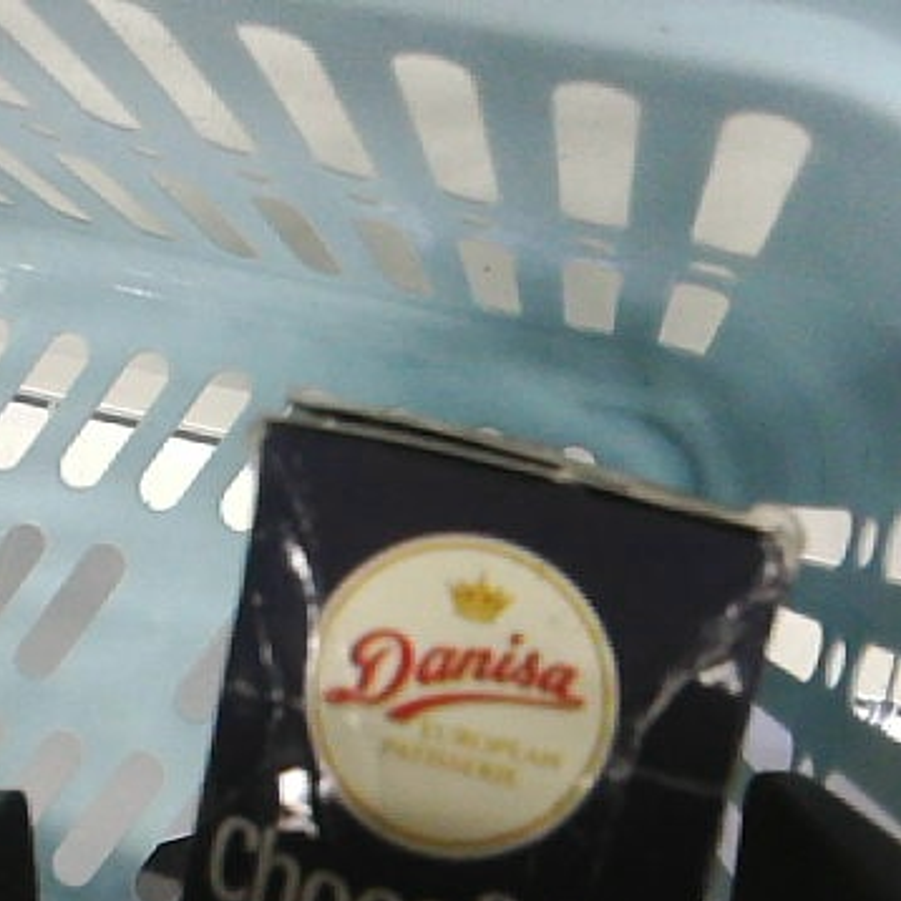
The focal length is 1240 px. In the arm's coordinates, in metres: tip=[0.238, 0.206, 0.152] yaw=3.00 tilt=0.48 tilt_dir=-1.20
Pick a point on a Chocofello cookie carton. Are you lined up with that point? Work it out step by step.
Chocofello cookie carton: at (497, 655)
Where the gripper would land: (384, 877)
Offset right in the image ≈ 0.015 m
Offset up in the image ≈ 0.022 m
Image right, in the arm's axes = (cos(yaw), sin(yaw)) = (cos(3.00), sin(3.00)) = (-0.990, 0.141)
Image up, in the arm's axes = (-sin(yaw), cos(yaw)) = (-0.141, -0.990)
Move = offset right × image right + offset up × image up = 0.015 × (-0.990, 0.141) + 0.022 × (-0.141, -0.990) = (-0.018, -0.020) m
Goal = tip + move = (0.238, 0.206) + (-0.018, -0.020) = (0.220, 0.186) m
Length of the move = √((-0.018)² + (-0.020)²) = 0.027 m
Lined up (within 0.02 m)? 0.027 ≥ 0.02, so no
